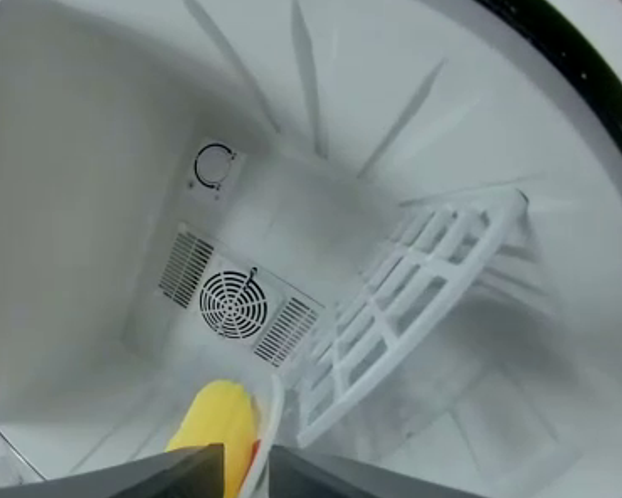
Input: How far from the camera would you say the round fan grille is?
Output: About 0.265 m
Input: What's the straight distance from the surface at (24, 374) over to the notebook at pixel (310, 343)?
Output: Not visible
